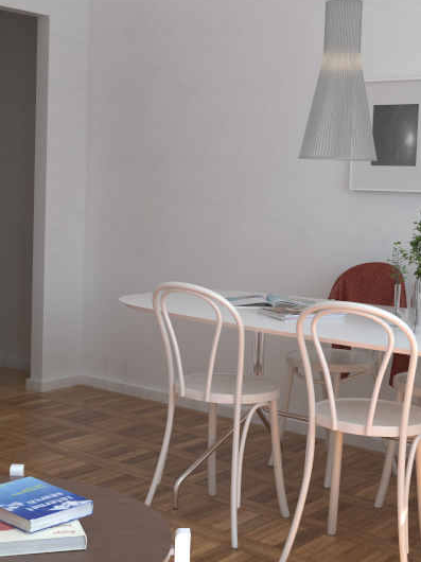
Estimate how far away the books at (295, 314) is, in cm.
358.9
